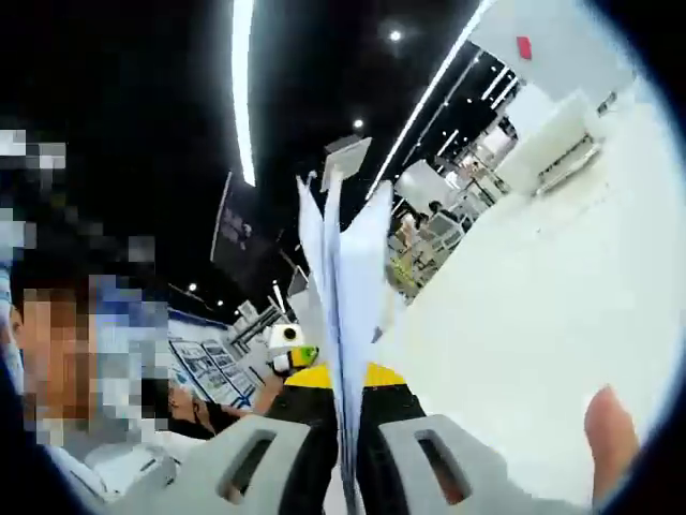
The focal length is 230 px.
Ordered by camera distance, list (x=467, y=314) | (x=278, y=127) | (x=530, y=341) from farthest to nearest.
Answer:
(x=278, y=127), (x=467, y=314), (x=530, y=341)

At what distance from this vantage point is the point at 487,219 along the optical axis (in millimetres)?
835

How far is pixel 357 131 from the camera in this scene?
332.1 cm

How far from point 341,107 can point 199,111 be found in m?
1.936

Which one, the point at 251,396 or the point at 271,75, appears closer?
the point at 271,75

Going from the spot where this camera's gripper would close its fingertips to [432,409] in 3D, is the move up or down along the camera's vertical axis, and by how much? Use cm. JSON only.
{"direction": "down", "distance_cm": 13.3}

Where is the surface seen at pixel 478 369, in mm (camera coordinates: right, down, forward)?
(167, 136, 219)

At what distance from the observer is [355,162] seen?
3577 millimetres

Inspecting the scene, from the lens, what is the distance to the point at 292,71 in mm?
1653

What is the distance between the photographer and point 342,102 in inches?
99.77

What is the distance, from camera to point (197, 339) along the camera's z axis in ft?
9.190

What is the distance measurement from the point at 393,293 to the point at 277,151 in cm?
225.5

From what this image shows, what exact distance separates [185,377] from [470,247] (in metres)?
2.752

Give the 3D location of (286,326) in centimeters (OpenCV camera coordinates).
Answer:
(-10.2, 11.9, 38.3)

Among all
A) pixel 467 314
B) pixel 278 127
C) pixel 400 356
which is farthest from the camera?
pixel 278 127

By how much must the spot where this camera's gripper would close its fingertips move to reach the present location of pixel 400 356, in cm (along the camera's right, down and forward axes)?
(11.3, 15.8, 32.7)

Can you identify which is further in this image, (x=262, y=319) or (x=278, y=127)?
(x=262, y=319)

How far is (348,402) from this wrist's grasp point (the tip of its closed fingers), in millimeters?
67

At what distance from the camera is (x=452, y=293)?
0.524 m

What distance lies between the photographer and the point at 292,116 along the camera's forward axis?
88.29 inches

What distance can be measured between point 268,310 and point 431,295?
14.894 feet

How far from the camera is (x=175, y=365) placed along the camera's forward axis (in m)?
1.727

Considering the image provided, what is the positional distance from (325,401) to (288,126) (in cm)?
291.6

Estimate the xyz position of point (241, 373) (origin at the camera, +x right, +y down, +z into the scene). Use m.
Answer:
(-1.830, 2.040, 3.365)

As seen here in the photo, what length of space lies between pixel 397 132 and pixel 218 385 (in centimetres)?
542.6

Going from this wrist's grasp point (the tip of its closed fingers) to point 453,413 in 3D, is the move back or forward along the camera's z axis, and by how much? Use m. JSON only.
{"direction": "forward", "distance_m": 0.059}
